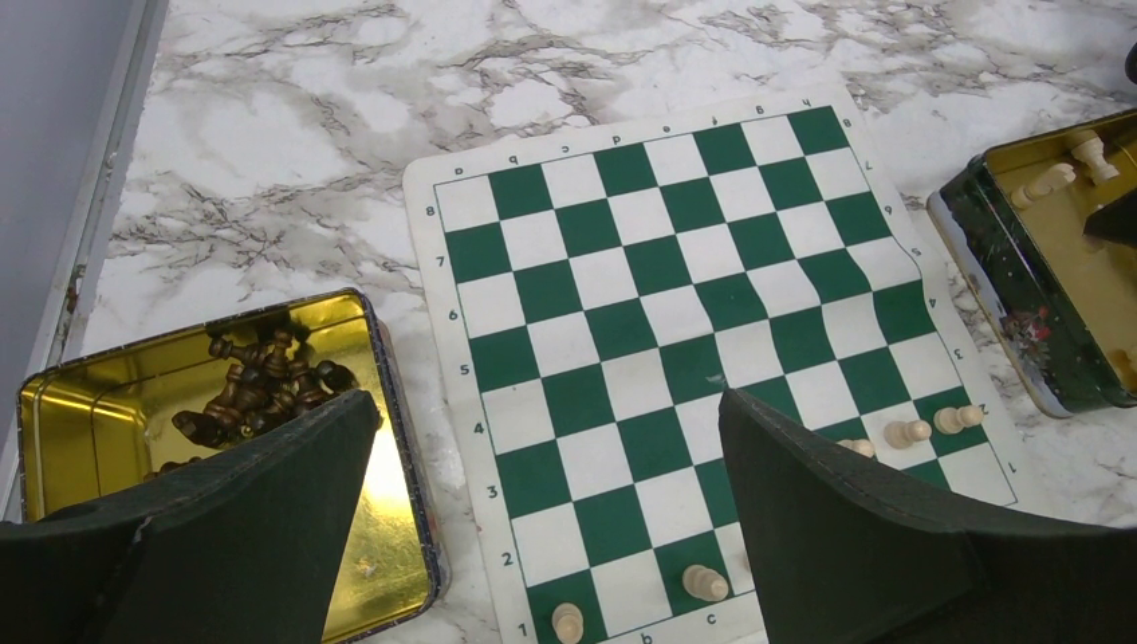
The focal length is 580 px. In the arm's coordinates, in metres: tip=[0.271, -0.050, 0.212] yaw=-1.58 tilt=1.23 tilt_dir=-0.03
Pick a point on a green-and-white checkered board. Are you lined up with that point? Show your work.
Green-and-white checkered board: at (669, 258)
Going straight down, the gripper lands at: (538, 482)
Offset right in the picture ≈ 0.085 m
Offset up in the picture ≈ 0.142 m
Picture right, in the arm's axes = (cos(yaw), sin(yaw)) = (cos(-1.58), sin(-1.58)) = (-0.009, -1.000)
Picture up, in the arm's axes = (-sin(yaw), cos(yaw)) = (1.000, -0.009)
Move = offset right · picture right + offset up · picture up = 0.085 · (-0.009, -1.000) + 0.142 · (1.000, -0.009) = (0.141, -0.086) m
Goal = tip + move = (0.271, -0.050) + (0.141, -0.086) = (0.412, -0.136) m
Length of the move = √(0.141² + (-0.086)²) = 0.165 m
Lined up (within 0.02 m)? 0.165 ≥ 0.02, so no
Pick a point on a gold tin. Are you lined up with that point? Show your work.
Gold tin: at (101, 439)
Going straight down, the gripper lands at: (538, 482)
Offset right in the picture ≈ -0.238 m
Offset up in the picture ≈ 0.021 m
Picture right, in the arm's axes = (cos(yaw), sin(yaw)) = (cos(-1.58), sin(-1.58)) = (-0.009, -1.000)
Picture up, in the arm's axes = (-sin(yaw), cos(yaw)) = (1.000, -0.009)
Move = offset right · picture right + offset up · picture up = -0.238 · (-0.009, -1.000) + 0.021 · (1.000, -0.009) = (0.023, 0.238) m
Goal = tip + move = (0.271, -0.050) + (0.023, 0.238) = (0.294, 0.188) m
Length of the move = √(0.023² + 0.238²) = 0.239 m
Lined up (within 0.02 m)? 0.239 ≥ 0.02, so no
